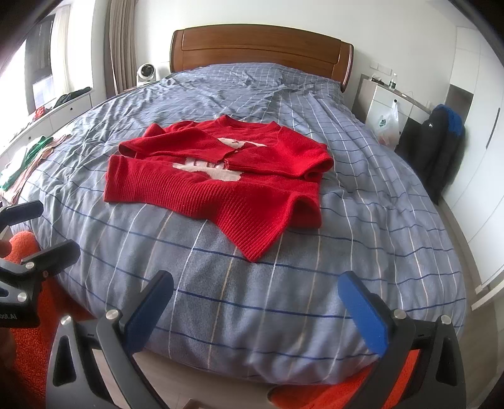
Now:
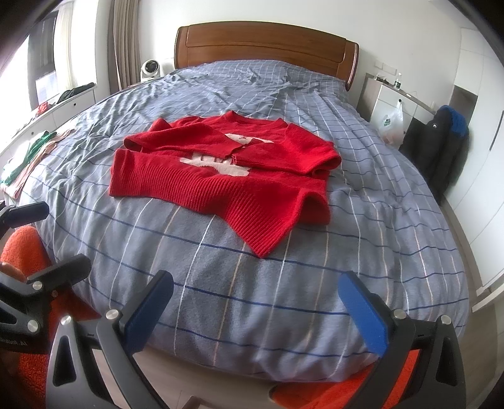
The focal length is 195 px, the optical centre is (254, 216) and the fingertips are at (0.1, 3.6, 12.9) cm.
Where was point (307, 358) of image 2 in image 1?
[300, 361]
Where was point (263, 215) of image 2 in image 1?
[254, 219]
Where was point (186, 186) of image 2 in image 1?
[178, 191]
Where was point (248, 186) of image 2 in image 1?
[239, 190]
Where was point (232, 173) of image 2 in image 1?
[224, 178]
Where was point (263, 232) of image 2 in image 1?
[254, 236]
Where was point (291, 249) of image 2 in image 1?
[283, 252]
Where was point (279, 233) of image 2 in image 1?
[270, 237]
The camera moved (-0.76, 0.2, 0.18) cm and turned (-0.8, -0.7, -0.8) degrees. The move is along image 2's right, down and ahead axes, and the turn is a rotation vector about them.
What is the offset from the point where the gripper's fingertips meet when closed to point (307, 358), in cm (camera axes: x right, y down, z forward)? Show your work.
Same point in image 1: (300, 361)
Lens distortion: too large to triangulate
Depth ≈ 16.6 cm
Right of the camera ≈ 5.9 cm
Down from the camera ≈ 15.5 cm
Offset = (right, down, depth) − fingertips = (5.9, 15.5, 16.6) − (0.1, 3.6, 12.9) = (5.8, 11.9, 3.7) cm
Is that point where the fingertips would close? no
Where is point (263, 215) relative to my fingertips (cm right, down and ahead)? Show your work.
Same point in image 1: (254, 219)
Lens distortion: small
With the camera's turn undone = (254, 219) rotated by (0.8, 0.7, 0.8) degrees = (256, 216)
Disparity in x = 256 − 263 = -7 px, too small to triangulate
Depth ≈ 22.4 cm
Right of the camera = (x − centre x) × depth / focal length = (263 − 254) × 22.4 / 195 = 1.0 cm
Down from the camera = (y − centre y) × depth / focal length = (215 − 216) × 22.4 / 195 = -0.1 cm
Offset = (right, down, depth) − fingertips = (1.0, -0.1, 22.4) − (0.1, 3.6, 12.9) = (0.9, -3.7, 9.5) cm
Is that point where the fingertips would close? no
